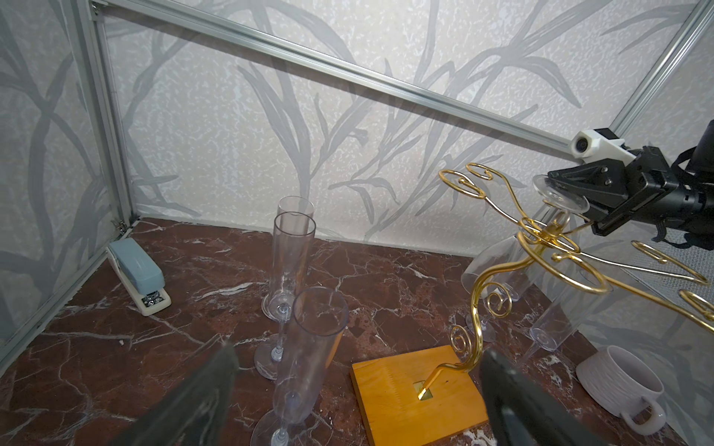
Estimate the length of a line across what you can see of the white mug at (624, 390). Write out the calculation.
Actual span: about 12.0 cm
Edge pixels: (607, 410), (647, 366)
Span in the image = sqrt((647 - 607)^2 + (410 - 366)^2) = 59 px
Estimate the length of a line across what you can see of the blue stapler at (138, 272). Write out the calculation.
Actual span: about 13.9 cm
Edge pixels: (118, 240), (161, 309)
Span in the image = sqrt((161 - 118)^2 + (309 - 240)^2) = 81 px
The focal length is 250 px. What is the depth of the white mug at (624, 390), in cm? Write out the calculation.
Distance from the camera = focal length * actual span / span in the image = 250 * 12.0 / 59 = 50.8 cm
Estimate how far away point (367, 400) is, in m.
0.370
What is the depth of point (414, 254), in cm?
75.7
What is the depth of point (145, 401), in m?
0.315
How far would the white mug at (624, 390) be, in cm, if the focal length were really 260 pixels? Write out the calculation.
Distance from the camera = focal length * actual span / span in the image = 260 * 12.0 / 59 = 52.9 cm
